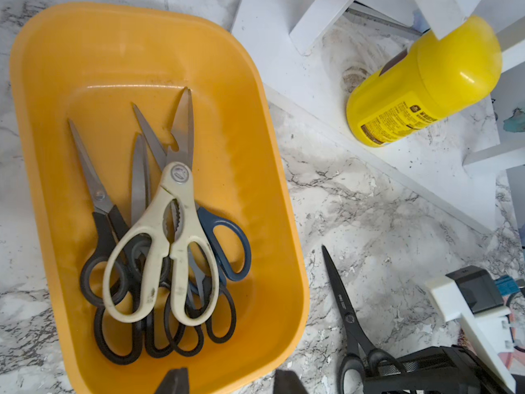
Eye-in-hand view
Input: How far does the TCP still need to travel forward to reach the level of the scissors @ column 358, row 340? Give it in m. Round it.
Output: about 0.15 m
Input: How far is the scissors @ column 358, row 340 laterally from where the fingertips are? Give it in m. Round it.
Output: right by 0.14 m
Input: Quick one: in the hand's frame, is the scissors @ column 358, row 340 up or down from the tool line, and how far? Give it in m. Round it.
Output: down by 0.15 m
